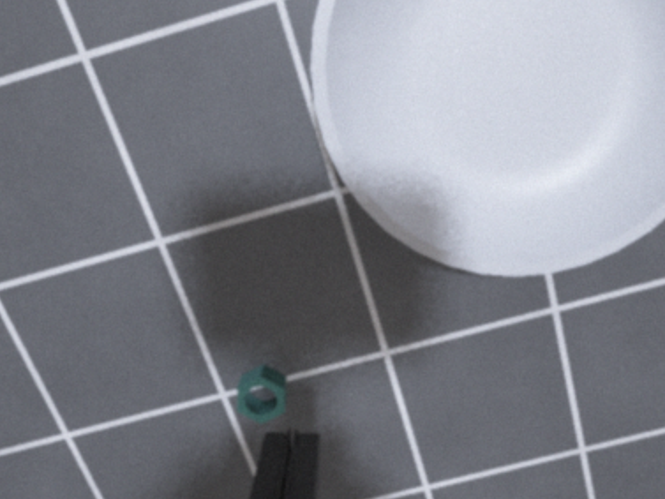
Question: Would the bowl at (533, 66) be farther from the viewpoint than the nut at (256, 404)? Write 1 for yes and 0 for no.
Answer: 0

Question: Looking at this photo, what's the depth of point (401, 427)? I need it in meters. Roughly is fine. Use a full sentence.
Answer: Point (401, 427) lies at roughly 0.16 m from the camera.

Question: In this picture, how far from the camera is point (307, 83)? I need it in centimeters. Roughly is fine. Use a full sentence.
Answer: Point (307, 83) appears at a camera distance of 13 cm.

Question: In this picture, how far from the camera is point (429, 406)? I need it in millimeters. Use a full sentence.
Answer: Measured from the camera, point (429, 406) is 161 mm away.

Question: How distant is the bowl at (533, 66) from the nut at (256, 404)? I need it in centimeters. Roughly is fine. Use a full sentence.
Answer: The real-world distance between the nut at (256, 404) and the bowl at (533, 66) is approximately 11 cm.

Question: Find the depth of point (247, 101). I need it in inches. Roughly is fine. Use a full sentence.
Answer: Measured from the camera, point (247, 101) is 5 in away.

